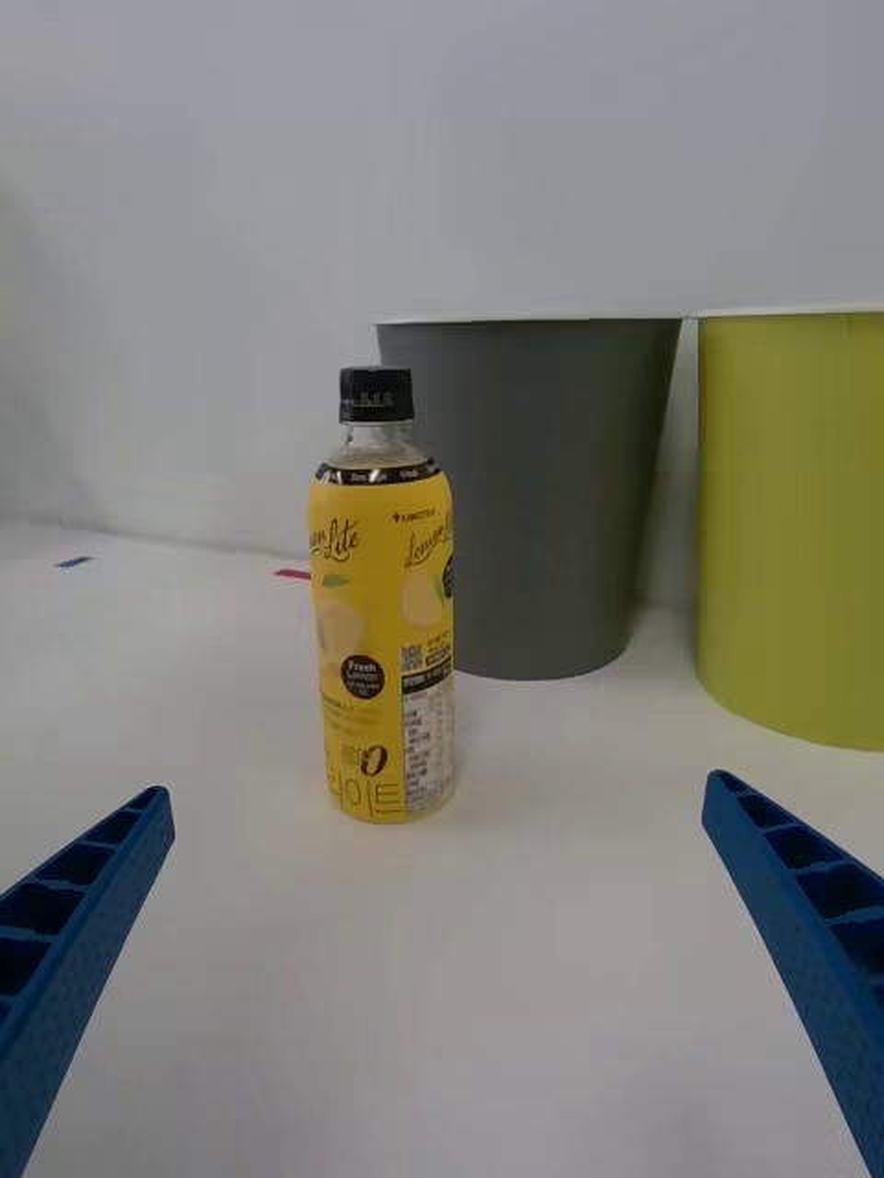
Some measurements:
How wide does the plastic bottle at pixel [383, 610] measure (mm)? 60 mm, roughly.
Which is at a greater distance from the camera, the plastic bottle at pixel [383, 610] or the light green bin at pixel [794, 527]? Probably the light green bin.
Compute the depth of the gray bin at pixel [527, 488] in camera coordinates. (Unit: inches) Looks like 16.7 in.
